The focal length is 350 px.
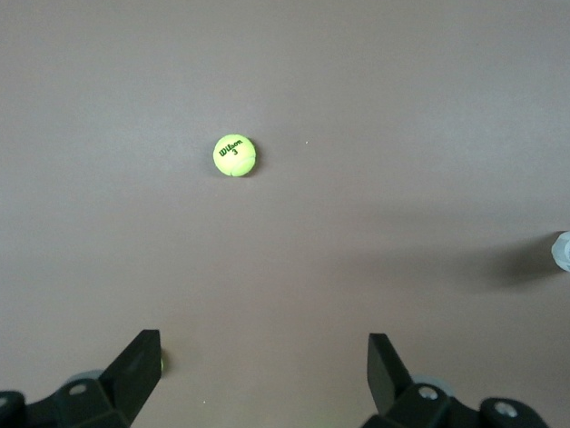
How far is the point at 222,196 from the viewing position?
62.7cm

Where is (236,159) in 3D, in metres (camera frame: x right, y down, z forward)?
(-0.077, -0.086, 0.560)

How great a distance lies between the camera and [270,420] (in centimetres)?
67.7

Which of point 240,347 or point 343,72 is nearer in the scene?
point 343,72

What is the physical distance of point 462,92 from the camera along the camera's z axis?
0.59m

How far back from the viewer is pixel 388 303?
64.0 centimetres

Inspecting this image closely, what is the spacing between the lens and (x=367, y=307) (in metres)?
0.64

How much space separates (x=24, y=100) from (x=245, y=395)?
672mm

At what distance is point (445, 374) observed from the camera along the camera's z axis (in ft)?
2.14

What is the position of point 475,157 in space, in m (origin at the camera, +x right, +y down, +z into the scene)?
(0.328, -0.097, 0.603)

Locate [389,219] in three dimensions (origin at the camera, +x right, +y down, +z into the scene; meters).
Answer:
(0.186, 0.010, 0.621)

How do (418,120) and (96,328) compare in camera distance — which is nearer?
(418,120)

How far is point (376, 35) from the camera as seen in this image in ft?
1.92

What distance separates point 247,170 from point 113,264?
31.5 centimetres

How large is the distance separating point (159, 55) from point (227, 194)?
261 mm

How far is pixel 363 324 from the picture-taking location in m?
0.65

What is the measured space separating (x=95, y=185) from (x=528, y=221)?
77.4 cm

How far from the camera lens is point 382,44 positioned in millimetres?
586

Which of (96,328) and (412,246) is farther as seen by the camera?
(96,328)

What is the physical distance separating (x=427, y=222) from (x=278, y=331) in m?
0.34

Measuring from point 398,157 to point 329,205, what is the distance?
145 mm
